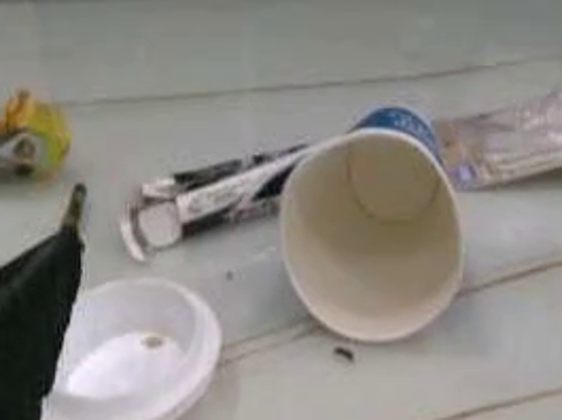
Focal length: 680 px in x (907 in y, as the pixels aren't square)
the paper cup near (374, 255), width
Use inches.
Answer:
3.5
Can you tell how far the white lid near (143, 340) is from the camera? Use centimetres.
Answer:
34.7
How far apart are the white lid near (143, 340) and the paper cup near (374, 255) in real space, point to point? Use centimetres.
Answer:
12.3
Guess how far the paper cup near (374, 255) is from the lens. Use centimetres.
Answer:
35.5
